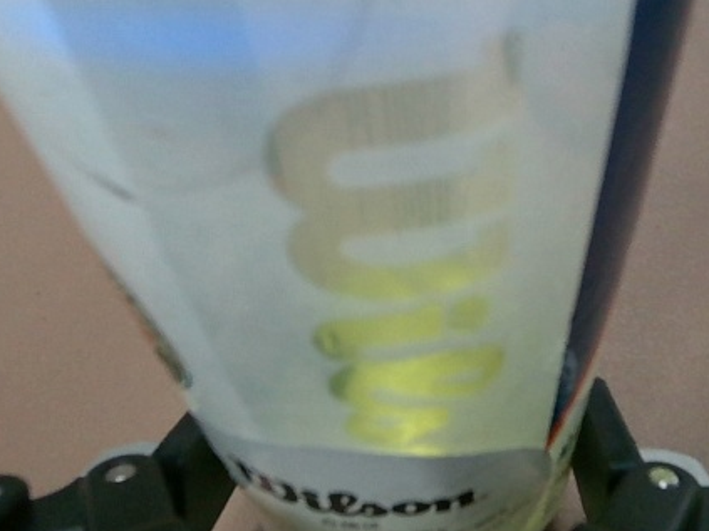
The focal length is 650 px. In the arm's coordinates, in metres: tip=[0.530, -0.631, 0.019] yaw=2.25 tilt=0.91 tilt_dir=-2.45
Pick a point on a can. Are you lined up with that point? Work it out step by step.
Can: pixel (381, 158)
Where the gripper would land, going straight down: (417, 458)
Gap right in the picture ≈ 0.006 m (measured parallel to the ground, though from here the point appears left of the landing spot)
Gap up in the picture ≈ -0.028 m (measured parallel to the ground, though from here the point appears above the landing spot)
Picture right, in the arm's axes = (cos(yaw), sin(yaw)) = (cos(2.25), sin(2.25)) = (-0.628, 0.778)
Picture up, in the arm's axes = (-sin(yaw), cos(yaw)) = (-0.778, -0.628)
Move = gap right × picture right + gap up × picture up = 0.006 × (-0.628, 0.778) + (-0.028) × (-0.778, -0.628) = (0.018, 0.022) m
Goal = tip + move = (0.530, -0.631) + (0.018, 0.022) = (0.548, -0.609) m
Length of the move = √(0.018² + 0.022²) = 0.028 m
Lined up (within 0.02 m)? 0.028 ≥ 0.02, so no
